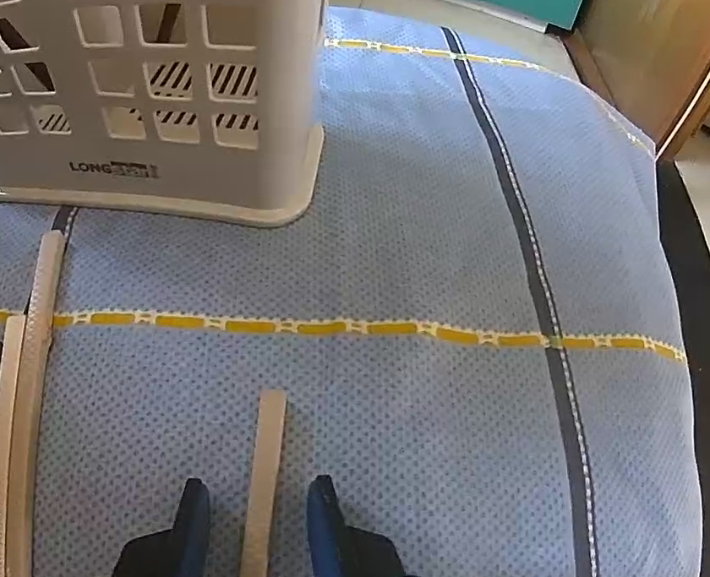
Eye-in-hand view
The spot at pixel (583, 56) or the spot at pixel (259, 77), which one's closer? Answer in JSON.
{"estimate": "spot at pixel (259, 77)"}
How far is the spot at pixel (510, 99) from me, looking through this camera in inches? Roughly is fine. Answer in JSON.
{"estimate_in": 9}
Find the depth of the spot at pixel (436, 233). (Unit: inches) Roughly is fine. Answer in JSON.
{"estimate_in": 7}
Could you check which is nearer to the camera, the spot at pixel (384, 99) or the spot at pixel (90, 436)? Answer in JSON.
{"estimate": "spot at pixel (90, 436)"}
